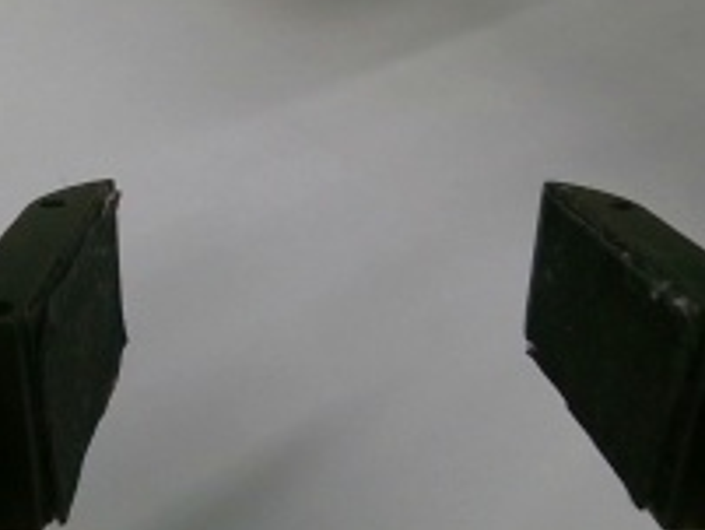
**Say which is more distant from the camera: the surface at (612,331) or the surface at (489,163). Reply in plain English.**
The farther one is the surface at (489,163).

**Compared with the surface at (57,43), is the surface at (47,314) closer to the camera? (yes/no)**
yes

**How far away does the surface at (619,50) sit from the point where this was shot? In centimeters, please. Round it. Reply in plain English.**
The surface at (619,50) sits about 25 centimetres away.

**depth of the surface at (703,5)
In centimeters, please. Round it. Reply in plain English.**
Around 28 centimetres.

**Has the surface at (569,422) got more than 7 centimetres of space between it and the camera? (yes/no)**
yes

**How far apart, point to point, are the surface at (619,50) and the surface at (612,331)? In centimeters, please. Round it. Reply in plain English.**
I'd say 19 centimetres.

